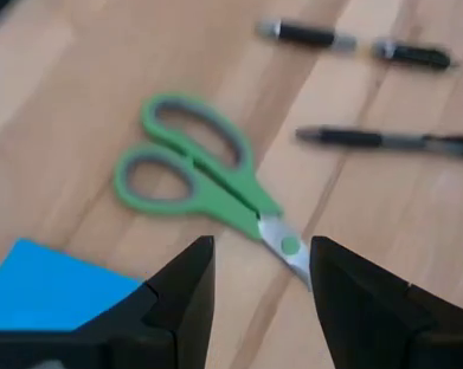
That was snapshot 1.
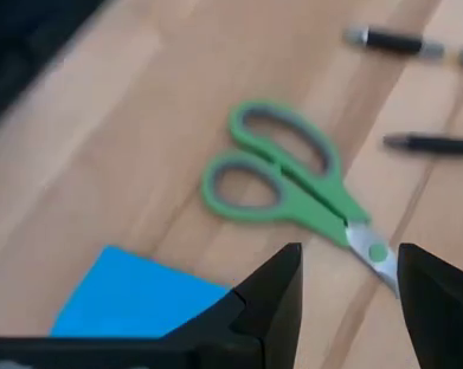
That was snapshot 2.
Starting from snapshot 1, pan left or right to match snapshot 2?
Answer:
Left.
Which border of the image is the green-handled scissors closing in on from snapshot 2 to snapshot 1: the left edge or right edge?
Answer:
Left edge.
